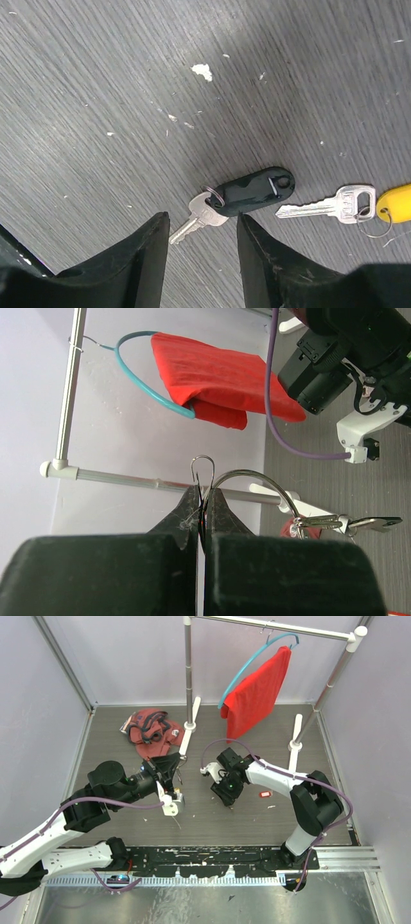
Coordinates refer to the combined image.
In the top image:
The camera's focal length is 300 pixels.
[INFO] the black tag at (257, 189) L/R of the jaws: right
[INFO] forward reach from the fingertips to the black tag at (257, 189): 19 millimeters
